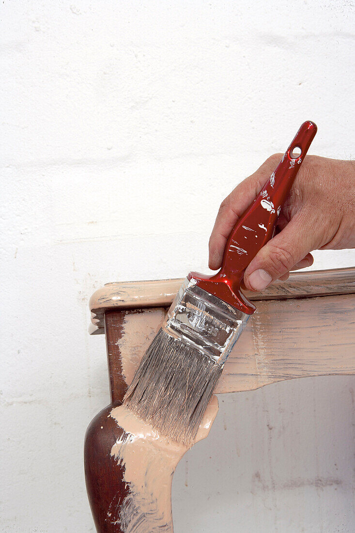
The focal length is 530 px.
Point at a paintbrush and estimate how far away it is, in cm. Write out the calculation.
Location: (208, 316)
Edges: (152, 425), (309, 121)
Apparent size = sqrt((309 - 152)**2 + (425 - 121)**2) = 342 px
Physical size ~ 23.5 cm
Depth = focal length * physical size / apparent size = 530 * 23.5 / 342 = 36.4 cm
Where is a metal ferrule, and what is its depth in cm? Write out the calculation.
Location: (204, 321)
Edges: (174, 300), (234, 344)
Apparent size = sqrt((234 - 174)**2 + (344 - 300)**2) = 74 px
Physical size ~ 5.0 cm
Depth = focal length * physical size / apparent size = 530 * 5.0 / 74 = 35.8 cm
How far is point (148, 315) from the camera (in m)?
0.38
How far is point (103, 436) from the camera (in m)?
0.36
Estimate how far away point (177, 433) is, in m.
0.37
